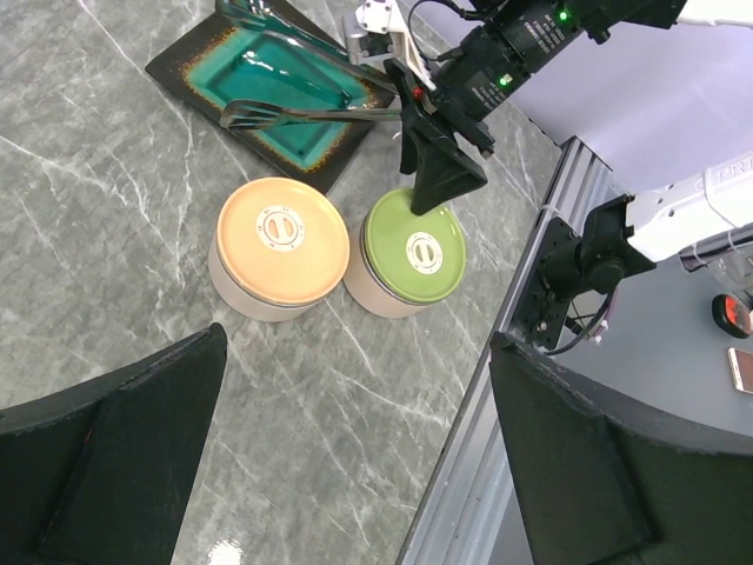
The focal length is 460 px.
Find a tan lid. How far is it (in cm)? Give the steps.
Position in the image: (284, 246)
Edges: (218, 241), (347, 241)
Apparent span = 347 - 218 = 129 px
Physical span ≈ 11.1 cm
Depth = focal length · physical span / apparent span = 460 · 11.1 / 129 = 39.6 cm
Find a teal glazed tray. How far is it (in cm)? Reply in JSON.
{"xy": [220, 64], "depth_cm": 48.3}
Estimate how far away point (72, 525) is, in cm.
7.5
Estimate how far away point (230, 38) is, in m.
0.50
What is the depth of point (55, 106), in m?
0.41
